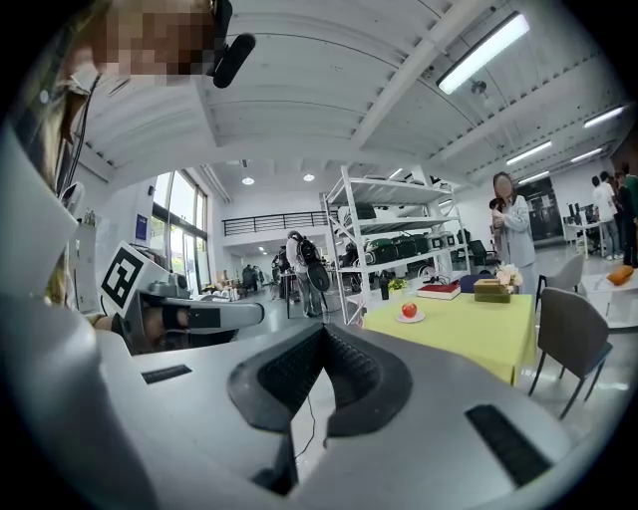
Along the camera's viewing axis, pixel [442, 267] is 228cm out.
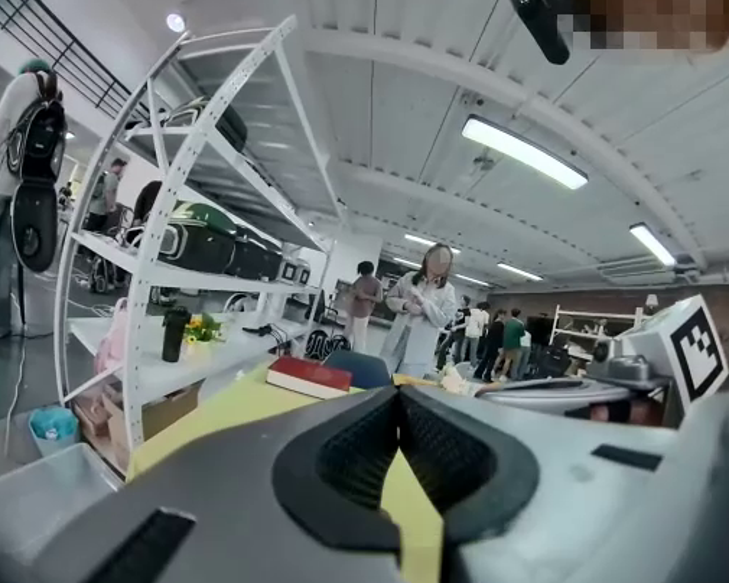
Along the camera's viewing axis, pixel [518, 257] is 403cm out.
